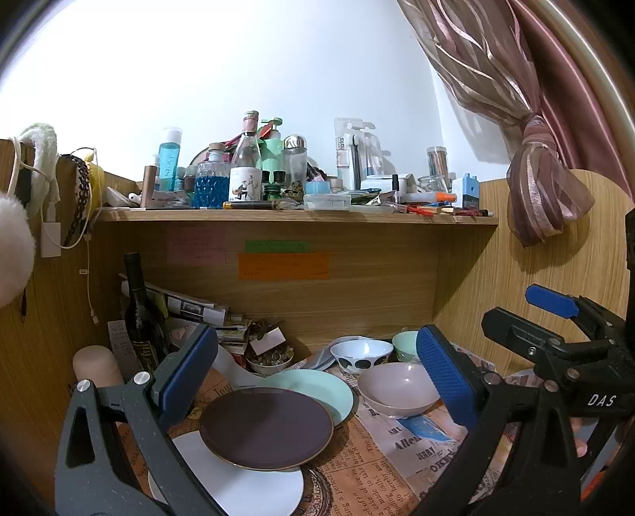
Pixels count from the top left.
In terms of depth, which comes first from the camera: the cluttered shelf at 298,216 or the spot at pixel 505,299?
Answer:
It's the cluttered shelf at 298,216.
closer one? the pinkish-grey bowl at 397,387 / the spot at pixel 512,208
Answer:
Should be the spot at pixel 512,208.
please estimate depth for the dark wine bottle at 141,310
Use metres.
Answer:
It's 0.294 m away.
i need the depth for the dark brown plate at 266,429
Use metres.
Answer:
About 0.292 m from the camera.
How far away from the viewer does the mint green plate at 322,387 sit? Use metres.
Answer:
That's 0.439 m.
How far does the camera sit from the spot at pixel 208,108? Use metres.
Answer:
It's roughly 0.479 m from the lens.
